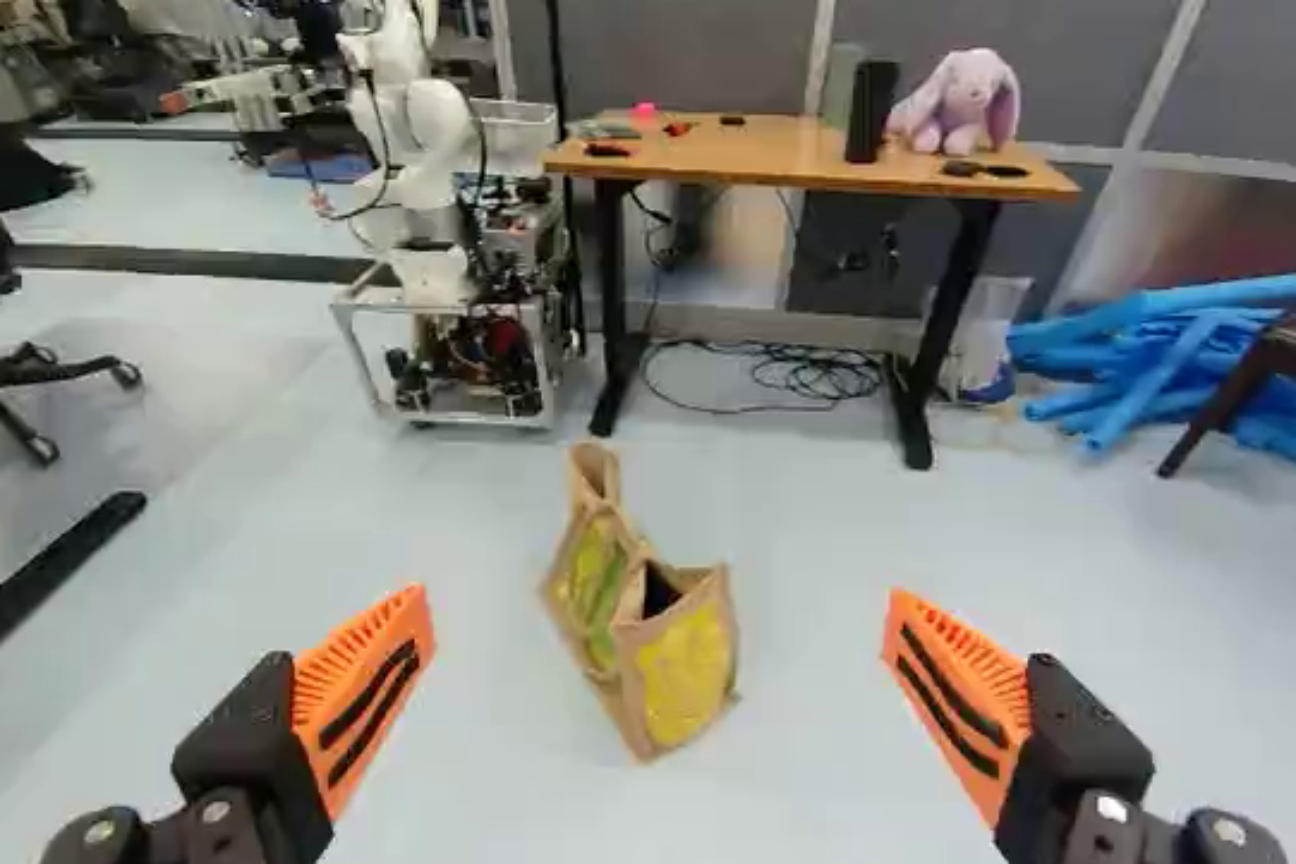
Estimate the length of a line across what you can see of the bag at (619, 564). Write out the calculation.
Real size ≈ 48.8 cm
Edge pixels: (570, 483), (712, 716)
Size in the image = √((712 - 570)² + (716 - 483)²) = 273 px
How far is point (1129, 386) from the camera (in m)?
1.621
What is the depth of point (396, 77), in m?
0.970
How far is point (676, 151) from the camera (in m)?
1.228
